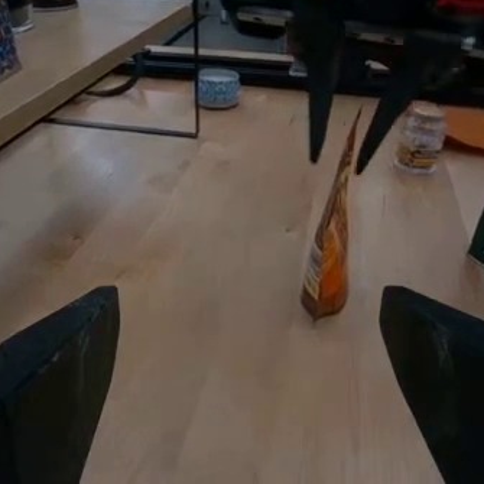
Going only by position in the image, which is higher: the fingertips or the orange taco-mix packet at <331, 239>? the orange taco-mix packet at <331, 239>
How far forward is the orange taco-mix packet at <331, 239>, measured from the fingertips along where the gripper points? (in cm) 16.5
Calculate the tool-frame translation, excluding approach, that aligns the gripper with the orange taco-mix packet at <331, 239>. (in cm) right: 6.2 and down: 4.6
